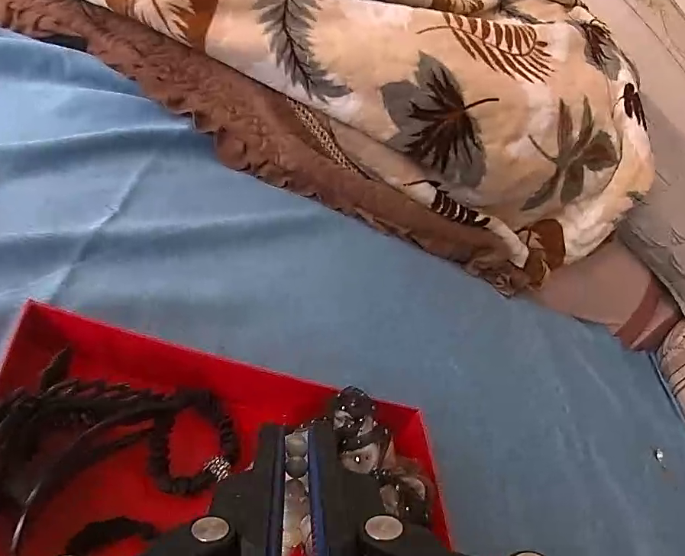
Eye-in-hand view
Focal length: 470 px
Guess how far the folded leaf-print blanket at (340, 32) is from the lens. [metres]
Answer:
0.396 metres
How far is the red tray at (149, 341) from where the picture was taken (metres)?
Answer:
0.206 metres
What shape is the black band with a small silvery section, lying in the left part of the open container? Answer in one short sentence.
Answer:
It is shaped like a ring.
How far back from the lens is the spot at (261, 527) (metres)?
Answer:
0.077 metres
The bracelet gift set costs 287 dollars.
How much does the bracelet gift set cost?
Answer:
287 dollars
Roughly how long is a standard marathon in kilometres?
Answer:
About 42 kilometres
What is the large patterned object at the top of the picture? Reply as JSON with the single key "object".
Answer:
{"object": "blanket"}
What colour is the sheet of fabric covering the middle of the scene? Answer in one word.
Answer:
Blue
